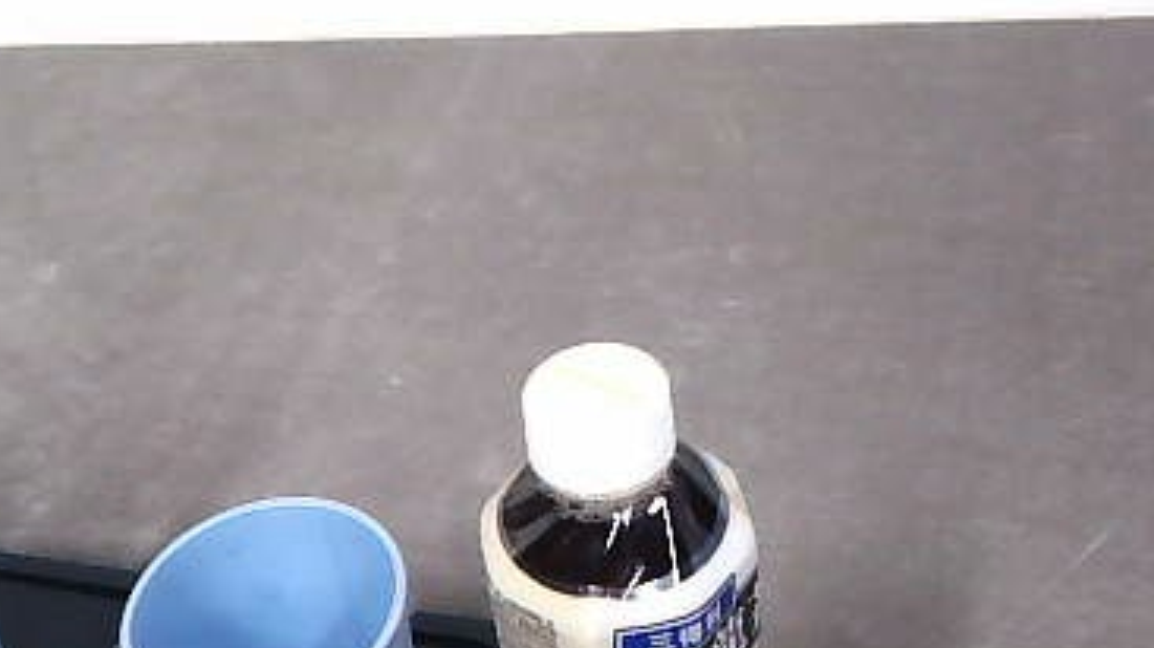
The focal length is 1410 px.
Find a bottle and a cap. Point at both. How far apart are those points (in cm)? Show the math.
Bottle: at (621, 542), depth ≈ 29.7 cm
Cap: at (592, 401), depth ≈ 29.0 cm
Difference across the image ≈ 3.0 cm
Depth difference = 29.7 - 29.0 = 0.7 cm
Total distance = √(difference across the image² + depth difference²) = √(3.0² + 0.7²) = 3.1 cm
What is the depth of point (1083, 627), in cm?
47.1
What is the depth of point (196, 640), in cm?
43.3
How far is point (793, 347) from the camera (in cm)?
58.7
